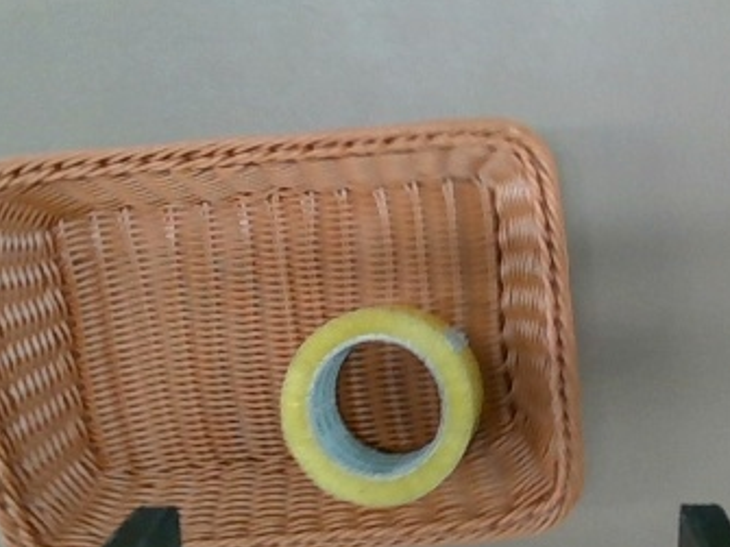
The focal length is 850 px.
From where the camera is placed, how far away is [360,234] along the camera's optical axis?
1.730ft

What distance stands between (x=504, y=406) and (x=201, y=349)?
194 millimetres

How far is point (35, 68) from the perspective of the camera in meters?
0.534

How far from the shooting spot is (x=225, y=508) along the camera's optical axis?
542 millimetres

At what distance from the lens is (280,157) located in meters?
0.468

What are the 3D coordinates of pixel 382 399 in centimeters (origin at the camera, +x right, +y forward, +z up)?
(1.2, 55.0, -8.0)

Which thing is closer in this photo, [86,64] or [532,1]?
[532,1]

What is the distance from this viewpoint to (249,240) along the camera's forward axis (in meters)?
0.537

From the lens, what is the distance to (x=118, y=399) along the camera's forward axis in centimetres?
56.8

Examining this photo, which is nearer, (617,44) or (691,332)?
(617,44)

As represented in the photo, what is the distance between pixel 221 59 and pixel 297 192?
9.3 centimetres

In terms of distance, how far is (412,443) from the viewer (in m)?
0.552

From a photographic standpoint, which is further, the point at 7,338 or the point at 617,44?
the point at 7,338

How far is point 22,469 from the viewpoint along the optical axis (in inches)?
21.05

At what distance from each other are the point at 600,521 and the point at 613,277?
6.47 inches

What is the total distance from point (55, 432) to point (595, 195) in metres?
0.362

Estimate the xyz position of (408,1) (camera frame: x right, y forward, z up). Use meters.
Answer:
(0.026, 0.499, 0.164)

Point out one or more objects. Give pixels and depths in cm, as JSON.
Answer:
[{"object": "tape", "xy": [382, 408], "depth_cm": 55.1}]
